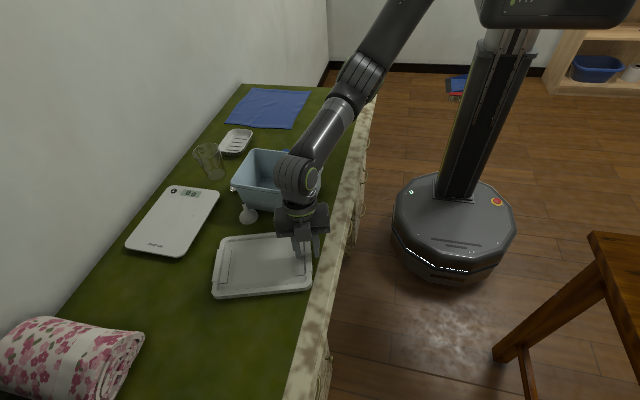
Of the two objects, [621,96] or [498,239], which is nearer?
[498,239]

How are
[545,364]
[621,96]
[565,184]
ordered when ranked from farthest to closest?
[621,96], [565,184], [545,364]

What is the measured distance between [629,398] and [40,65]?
6.402 ft

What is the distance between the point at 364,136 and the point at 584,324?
120.6 cm

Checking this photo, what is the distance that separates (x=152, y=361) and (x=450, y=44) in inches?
113.99

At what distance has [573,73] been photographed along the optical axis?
90.24 inches

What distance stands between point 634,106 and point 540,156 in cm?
100.6

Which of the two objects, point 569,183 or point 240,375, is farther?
point 569,183

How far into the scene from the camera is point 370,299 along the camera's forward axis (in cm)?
137.1

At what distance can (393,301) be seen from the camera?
135.7cm

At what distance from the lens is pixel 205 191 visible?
2.797 feet

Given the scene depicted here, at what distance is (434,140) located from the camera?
209.1 centimetres

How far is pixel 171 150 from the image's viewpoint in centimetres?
95.3

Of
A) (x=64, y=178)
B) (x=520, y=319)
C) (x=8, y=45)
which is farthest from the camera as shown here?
(x=520, y=319)

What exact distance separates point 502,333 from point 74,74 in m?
1.621

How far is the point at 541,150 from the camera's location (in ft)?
6.383

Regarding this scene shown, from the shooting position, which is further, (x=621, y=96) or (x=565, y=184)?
(x=621, y=96)

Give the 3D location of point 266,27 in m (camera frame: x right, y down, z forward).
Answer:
(-0.265, -0.855, 1.495)

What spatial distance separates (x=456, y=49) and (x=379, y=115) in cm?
94.4

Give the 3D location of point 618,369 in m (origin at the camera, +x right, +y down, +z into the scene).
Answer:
(1.113, 0.632, 1.124)

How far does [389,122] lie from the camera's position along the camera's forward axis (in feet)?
7.447

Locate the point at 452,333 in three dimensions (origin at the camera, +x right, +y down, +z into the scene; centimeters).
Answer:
(54.9, 55.3, 125.0)

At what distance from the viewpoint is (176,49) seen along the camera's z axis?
3.017ft
